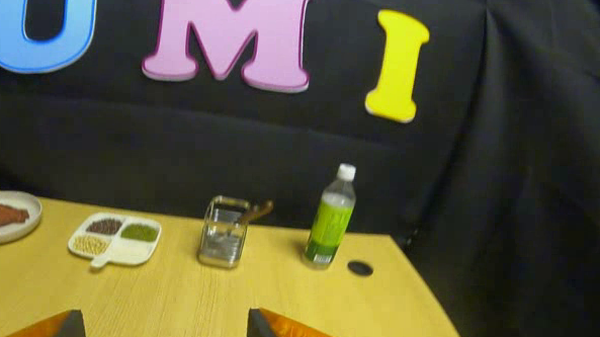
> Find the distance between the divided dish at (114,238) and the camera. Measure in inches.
Estimated at 20.0 in.
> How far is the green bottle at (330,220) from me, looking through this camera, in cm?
Close to 56.3 cm.
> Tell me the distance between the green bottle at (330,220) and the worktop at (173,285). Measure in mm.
The distance is about 285 mm.
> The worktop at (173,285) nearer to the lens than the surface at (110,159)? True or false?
True.
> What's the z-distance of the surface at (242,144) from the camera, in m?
That's 0.693 m.
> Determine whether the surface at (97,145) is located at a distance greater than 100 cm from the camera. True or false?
False.
